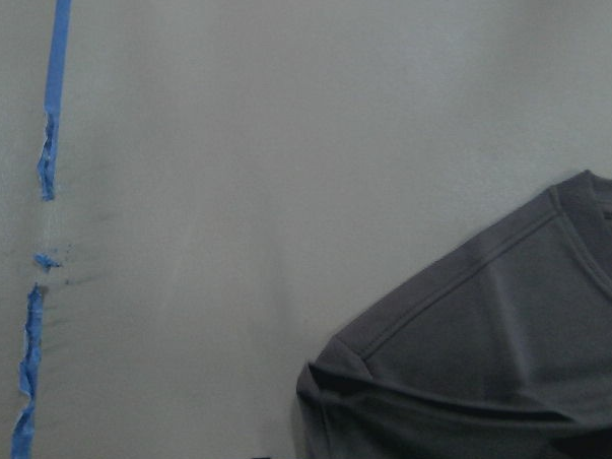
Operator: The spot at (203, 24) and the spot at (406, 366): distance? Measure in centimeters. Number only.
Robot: 23.0
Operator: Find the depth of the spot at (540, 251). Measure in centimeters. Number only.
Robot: 23.6
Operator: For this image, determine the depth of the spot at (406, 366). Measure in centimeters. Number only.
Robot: 21.9
